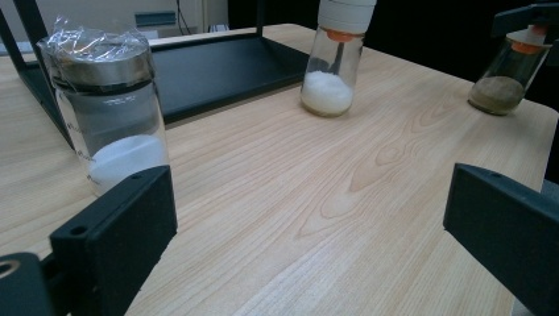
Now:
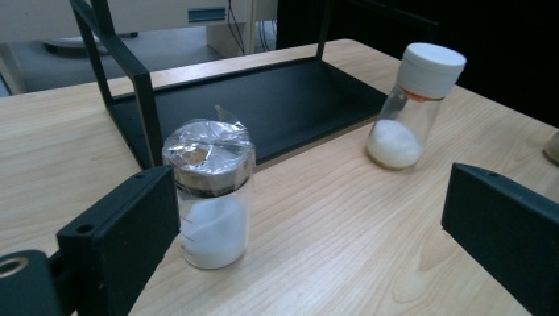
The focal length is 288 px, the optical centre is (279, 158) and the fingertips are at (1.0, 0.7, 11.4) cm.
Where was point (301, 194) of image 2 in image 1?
[231, 138]
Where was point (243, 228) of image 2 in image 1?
[161, 158]
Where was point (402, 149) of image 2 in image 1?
[333, 93]
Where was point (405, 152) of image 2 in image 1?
[336, 95]
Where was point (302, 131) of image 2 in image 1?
[236, 88]
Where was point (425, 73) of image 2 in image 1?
[341, 6]
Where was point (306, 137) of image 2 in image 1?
[239, 91]
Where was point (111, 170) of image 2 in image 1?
[18, 127]
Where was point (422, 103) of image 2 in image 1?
[345, 42]
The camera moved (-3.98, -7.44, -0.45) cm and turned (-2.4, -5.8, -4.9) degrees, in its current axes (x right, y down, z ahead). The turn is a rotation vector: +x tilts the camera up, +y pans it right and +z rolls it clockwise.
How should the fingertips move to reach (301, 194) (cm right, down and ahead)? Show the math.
Match in image 1: (231, 138)
Lens distortion: small
Without the rotation = (231, 138) rotated by (2.4, 5.8, 4.9) degrees = (263, 123)
Parallax in y = 123 - 194 = -71 px
Pixels from centre = 123 - 158 = -35 px
Depth = (focal length * move down - pixels from centre * move ahead) / parallax = (288 * (-7.44) - (-35) * (-0.45)) / (-71) = (-2142.72 - 15.75) / (-71) = -2158.47 / (-71) = 30.4 cm
Right of the camera = (x - centre x) * depth / focal length = (301 - 279) * 30.4 / 288 = 2.3 cm
Down from the camera = (y - centre y) * depth / focal length = (194 - 158) * 30.4 / 288 = 3.8 cm
Offset = (right, down, depth) - fingertips = (2.3, 3.8, 30.4) - (1.0, 0.7, 11.4) = (1.3, 3.1, 19.0) cm
If I closed now, would that point be between the fingertips? no
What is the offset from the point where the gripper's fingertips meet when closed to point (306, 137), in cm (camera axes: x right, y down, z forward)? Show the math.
Match in image 1: (239, 91)
Lens distortion: small
Without the rotation = (239, 91) rotated by (2.4, 5.8, 4.9) degrees = (274, 77)
Parallax in y = 77 - 137 = -60 px
Pixels from centre = 77 - 158 = -81 px
Depth = (focal length * move down - pixels from centre * move ahead) / parallax = (288 * (-7.44) - (-81) * (-0.45)) / (-60) = (-2142.72 - 36.45) / (-60) = -2179.17 / (-60) = 36.3 cm
Right of the camera = (x - centre x) * depth / focal length = (306 - 279) * 36.3 / 288 = 3.4 cm
Down from the camera = (y - centre y) * depth / focal length = (137 - 158) * 36.3 / 288 = -2.6 cm
Offset = (right, down, depth) - fingertips = (3.4, -2.6, 36.3) - (1.0, 0.7, 11.4) = (2.4, -3.3, 24.9) cm
If I closed now, would that point be between the fingertips? no
